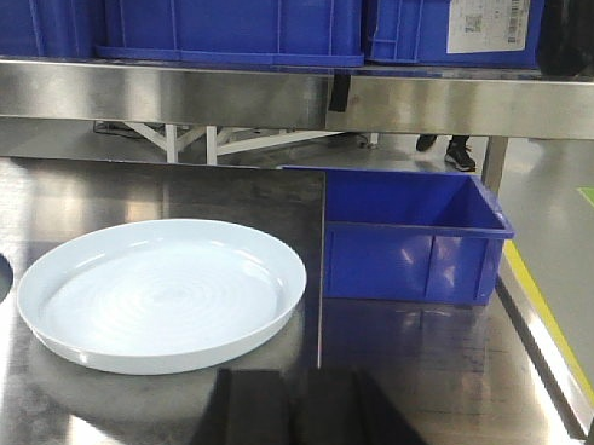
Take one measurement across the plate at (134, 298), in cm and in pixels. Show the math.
Actual size ~ 17.4 cm
Edges: (18, 307), (304, 285)
Size in the image = sqrt((304 - 18)**2 + (307 - 285)**2) = 287 px
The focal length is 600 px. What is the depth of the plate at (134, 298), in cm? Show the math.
Depth = focal length * actual size / size in the image = 600 * 17.4 / 287 = 36.4 cm
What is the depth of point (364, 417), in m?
0.098
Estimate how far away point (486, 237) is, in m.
1.098
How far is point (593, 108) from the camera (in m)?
0.603
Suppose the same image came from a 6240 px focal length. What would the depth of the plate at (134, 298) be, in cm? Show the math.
Depth = focal length * actual size / size in the image = 6240 * 17.4 / 287 = 378.3 cm
